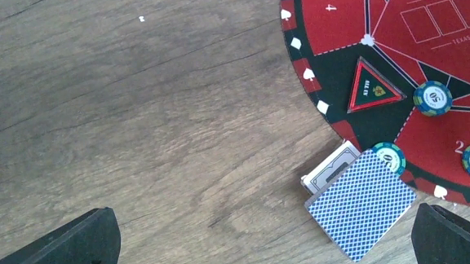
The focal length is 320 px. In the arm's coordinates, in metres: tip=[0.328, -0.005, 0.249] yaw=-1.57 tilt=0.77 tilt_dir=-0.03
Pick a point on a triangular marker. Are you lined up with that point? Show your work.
Triangular marker: pixel (372, 90)
Where the gripper would land, going straight down: (260, 222)
Gap right in the image: about 0.128 m
Gap up in the image: about 0.139 m
Image right, in the arm's axes = (cos(yaw), sin(yaw)) = (cos(-1.57), sin(-1.57)) = (0.001, -1.000)
Image up, in the arm's axes = (-sin(yaw), cos(yaw)) = (1.000, 0.001)
Move = gap right * image right + gap up * image up = 0.128 * (0.001, -1.000) + 0.139 * (1.000, 0.001) = (0.139, -0.128) m
Goal = tip + move = (0.328, -0.005) + (0.139, -0.128) = (0.467, -0.133) m
Distance to move = sqrt(0.139^2 + (-0.128)^2) = 0.189 m
Lined up (within 0.02 m)? 0.189 >= 0.02, so no
